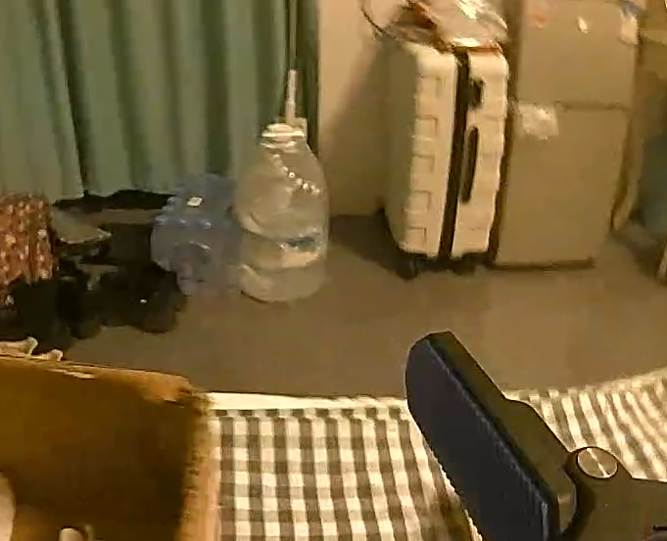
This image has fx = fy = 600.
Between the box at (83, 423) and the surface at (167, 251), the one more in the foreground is the box at (83, 423).
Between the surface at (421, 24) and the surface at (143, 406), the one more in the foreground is the surface at (143, 406).
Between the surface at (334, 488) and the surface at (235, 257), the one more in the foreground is the surface at (334, 488).
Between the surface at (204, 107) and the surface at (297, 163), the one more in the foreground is the surface at (297, 163).
